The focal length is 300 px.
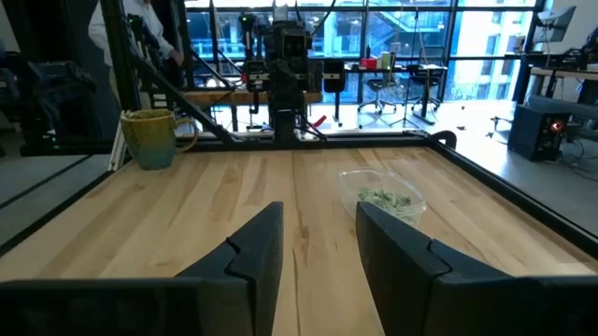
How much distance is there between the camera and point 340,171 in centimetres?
63.0

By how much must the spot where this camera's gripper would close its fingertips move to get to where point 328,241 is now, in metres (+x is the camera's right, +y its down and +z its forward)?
(0.030, 0.080, 0.292)

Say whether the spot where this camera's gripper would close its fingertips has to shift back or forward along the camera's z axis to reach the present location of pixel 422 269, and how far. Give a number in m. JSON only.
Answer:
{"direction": "back", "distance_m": 0.047}

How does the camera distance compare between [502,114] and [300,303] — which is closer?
[300,303]

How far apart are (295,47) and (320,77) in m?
0.074

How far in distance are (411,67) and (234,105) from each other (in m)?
3.239

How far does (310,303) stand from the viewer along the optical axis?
302mm

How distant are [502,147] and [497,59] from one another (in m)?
1.656

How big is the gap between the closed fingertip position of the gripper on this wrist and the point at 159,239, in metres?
0.363

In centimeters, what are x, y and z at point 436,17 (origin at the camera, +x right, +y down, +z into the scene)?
(194.1, -207.5, 420.7)

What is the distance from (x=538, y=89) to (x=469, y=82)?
102.2 centimetres

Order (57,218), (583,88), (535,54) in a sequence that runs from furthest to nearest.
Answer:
(535,54) → (583,88) → (57,218)

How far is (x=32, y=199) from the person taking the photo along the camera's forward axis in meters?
2.189

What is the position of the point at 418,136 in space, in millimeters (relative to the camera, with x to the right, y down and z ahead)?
(315, -77, 795)

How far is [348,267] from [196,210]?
258 millimetres

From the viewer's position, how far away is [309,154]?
728mm

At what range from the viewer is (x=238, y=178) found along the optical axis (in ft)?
1.957

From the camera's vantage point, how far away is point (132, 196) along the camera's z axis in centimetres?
52.5

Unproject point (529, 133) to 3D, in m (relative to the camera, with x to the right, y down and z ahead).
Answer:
(2.414, -0.335, 3.138)

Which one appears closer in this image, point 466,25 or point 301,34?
point 301,34

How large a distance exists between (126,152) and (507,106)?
16.903 feet

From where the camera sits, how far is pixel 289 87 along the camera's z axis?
0.570 m

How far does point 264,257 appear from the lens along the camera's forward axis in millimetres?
70

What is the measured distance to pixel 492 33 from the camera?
4.285 meters

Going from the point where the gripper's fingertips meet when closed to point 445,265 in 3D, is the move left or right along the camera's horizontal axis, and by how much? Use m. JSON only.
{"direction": "right", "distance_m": 0.020}

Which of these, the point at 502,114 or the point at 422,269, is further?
the point at 502,114

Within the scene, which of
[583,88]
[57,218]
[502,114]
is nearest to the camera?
[57,218]
